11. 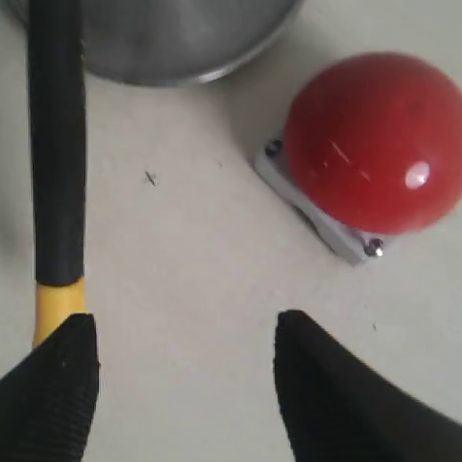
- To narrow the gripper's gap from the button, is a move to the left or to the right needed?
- right
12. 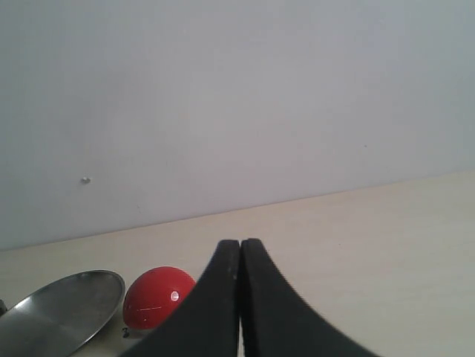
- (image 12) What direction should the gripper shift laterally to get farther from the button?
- right
